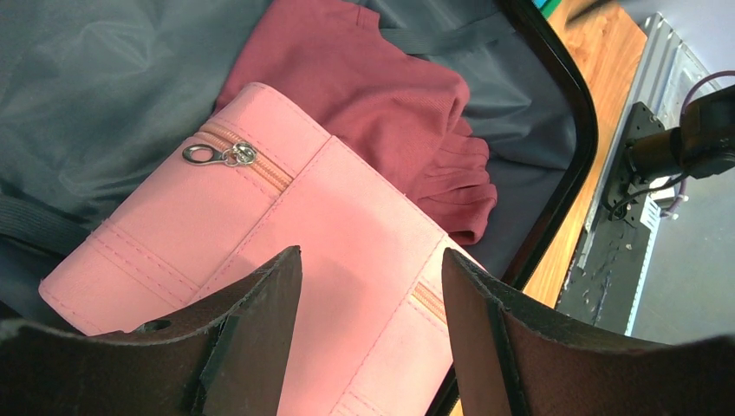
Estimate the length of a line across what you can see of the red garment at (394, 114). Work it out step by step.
Real size: about 25.1 cm
Opposite edges: (250, 36), (484, 164)
Size in the image = sqrt((484 - 250)^2 + (164 - 36)^2) = 267 px
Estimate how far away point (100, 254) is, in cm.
15.8
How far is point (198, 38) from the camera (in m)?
0.308
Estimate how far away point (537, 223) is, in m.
0.309
